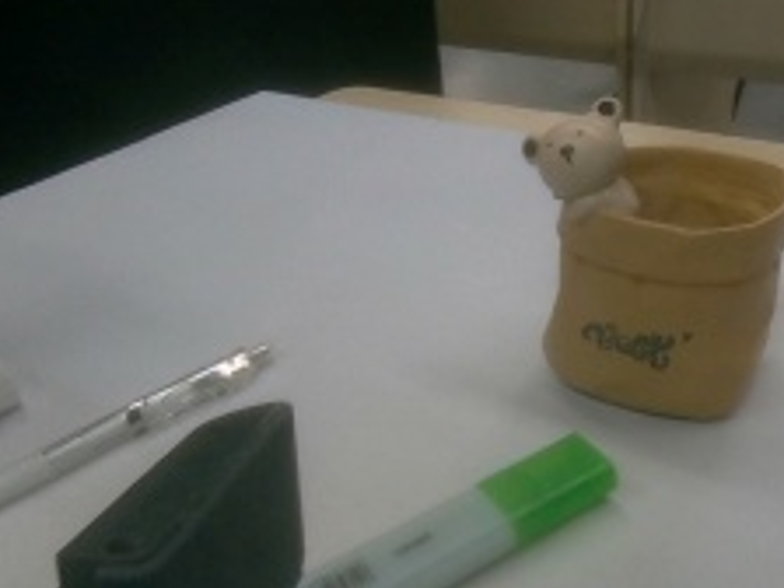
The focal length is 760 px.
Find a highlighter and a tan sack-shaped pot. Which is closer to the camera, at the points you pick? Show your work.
Highlighter: pixel (386, 579), depth ≈ 21.1 cm
Tan sack-shaped pot: pixel (670, 267), depth ≈ 23.7 cm
Compare the depths: 21.1 < 23.7
Closer to the camera: highlighter
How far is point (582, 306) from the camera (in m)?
0.26
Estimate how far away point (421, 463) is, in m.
0.27
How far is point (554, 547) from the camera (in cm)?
23.7
